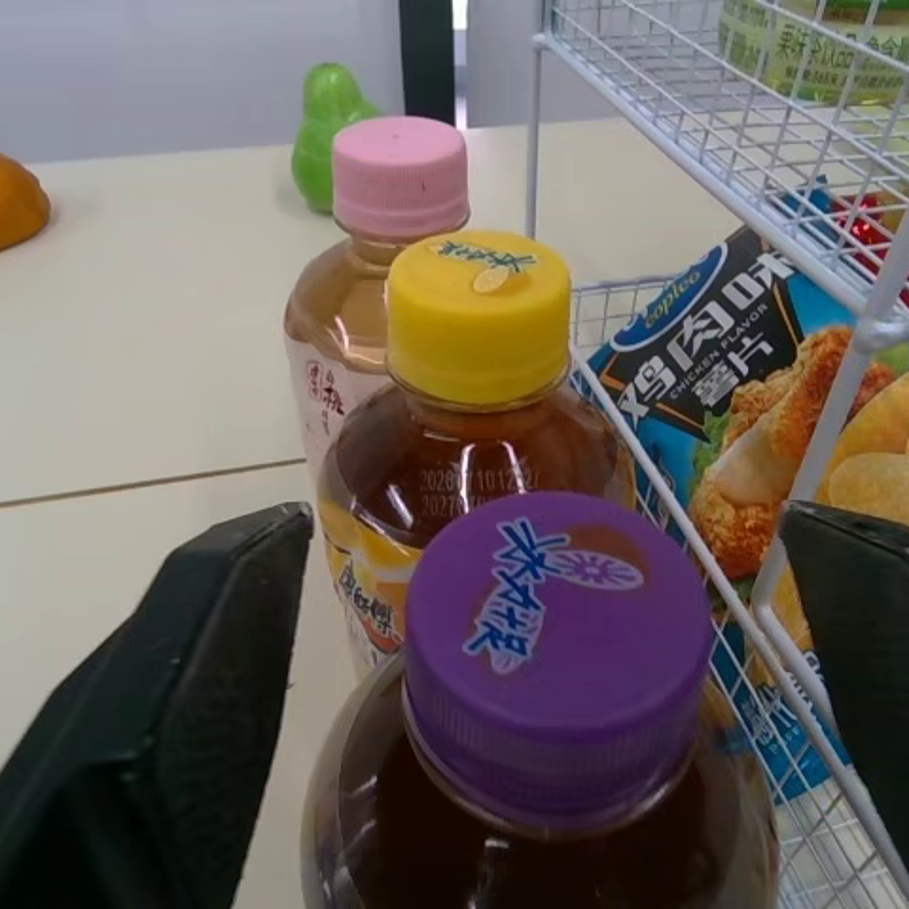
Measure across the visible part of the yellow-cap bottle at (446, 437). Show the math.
Physical size ≈ 5.1 cm
Opposite edges: (318, 480), (575, 394)
Apparent size = √((575 - 318)² + (480 - 394)²) = 271 px
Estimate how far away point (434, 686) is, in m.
0.063
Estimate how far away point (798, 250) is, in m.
0.132
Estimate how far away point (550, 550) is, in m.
0.072
